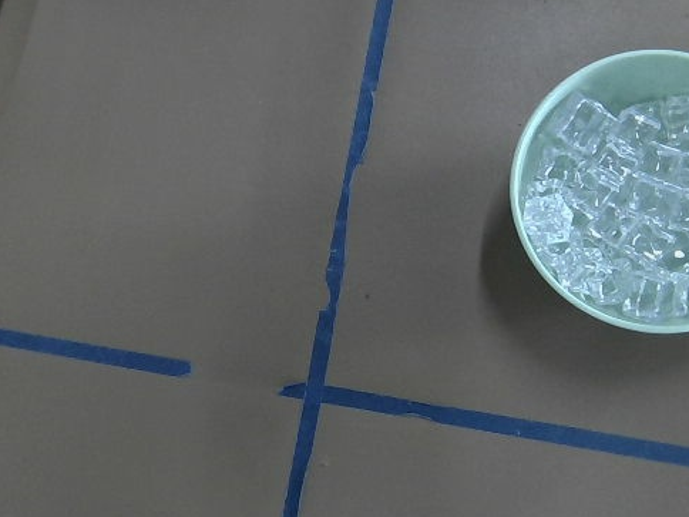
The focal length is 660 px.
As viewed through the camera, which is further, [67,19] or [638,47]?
[67,19]

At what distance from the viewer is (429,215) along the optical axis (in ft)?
1.223

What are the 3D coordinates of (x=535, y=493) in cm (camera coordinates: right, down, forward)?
(10.2, 12.5, 34.5)

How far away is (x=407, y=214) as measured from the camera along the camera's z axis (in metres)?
0.375

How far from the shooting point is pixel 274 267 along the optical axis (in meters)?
0.382

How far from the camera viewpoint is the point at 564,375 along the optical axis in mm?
351

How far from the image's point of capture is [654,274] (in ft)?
1.047

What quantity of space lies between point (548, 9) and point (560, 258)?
0.516 feet

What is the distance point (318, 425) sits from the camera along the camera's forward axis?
36.7cm

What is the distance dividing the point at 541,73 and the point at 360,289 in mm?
163

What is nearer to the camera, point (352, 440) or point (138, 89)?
point (352, 440)

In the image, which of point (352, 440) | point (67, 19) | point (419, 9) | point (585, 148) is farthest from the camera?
point (67, 19)

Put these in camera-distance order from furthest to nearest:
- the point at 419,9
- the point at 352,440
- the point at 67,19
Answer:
the point at 67,19 > the point at 419,9 > the point at 352,440

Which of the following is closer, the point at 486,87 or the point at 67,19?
the point at 486,87

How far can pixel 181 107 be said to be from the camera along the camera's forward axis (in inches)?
15.88

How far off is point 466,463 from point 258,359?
0.129m

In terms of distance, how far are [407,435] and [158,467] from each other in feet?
0.463

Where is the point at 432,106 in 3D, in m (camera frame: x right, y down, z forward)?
(0.051, -0.089, 0.381)

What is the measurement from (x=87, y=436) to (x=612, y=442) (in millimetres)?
292

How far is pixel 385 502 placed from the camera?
1.168ft

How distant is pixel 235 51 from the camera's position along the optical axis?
40.3cm

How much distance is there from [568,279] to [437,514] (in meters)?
0.144

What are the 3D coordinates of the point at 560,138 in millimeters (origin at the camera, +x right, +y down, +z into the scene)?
(109, -61, 327)
